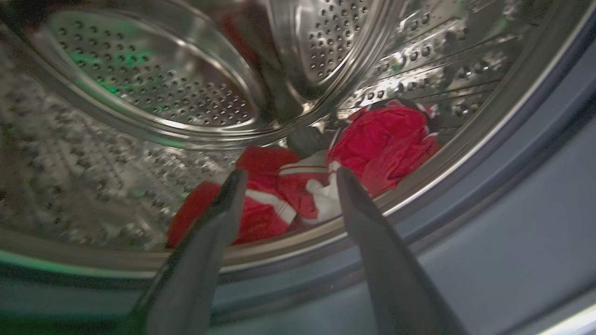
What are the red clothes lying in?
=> A metal drum
How far into the scene is the clothes near [382, 139], counting from the camera in inches? Digits only.
=> 9.6
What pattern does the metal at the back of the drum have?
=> It is dotted with many small round holes.
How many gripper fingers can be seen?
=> Two fingers
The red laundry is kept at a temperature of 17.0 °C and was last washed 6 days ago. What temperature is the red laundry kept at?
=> The red laundry is kept at 17.0 °C.
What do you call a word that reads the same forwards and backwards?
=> It is called a palindrome.
